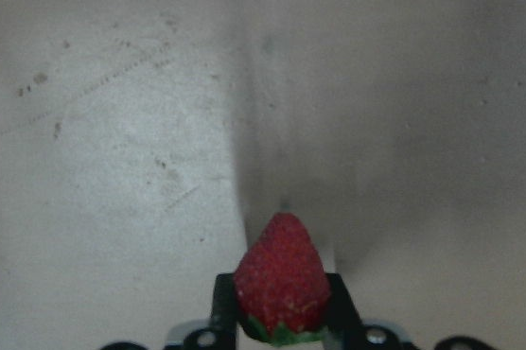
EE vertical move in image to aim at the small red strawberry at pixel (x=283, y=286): up
